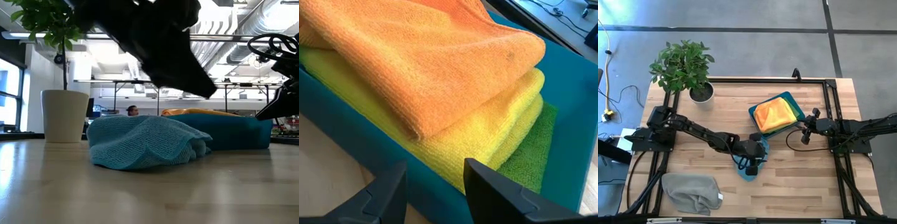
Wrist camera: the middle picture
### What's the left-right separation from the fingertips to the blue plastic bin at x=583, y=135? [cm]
Estimate: 11.0 cm to the right.

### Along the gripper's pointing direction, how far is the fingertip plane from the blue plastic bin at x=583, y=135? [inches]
2.2 in forward.

